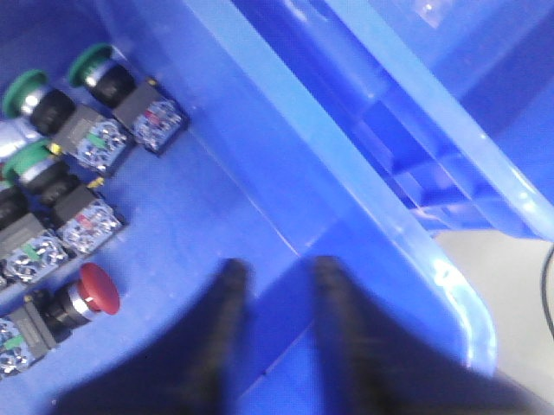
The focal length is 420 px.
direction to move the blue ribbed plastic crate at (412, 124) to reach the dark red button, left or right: left
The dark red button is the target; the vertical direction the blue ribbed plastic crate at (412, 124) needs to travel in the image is down.
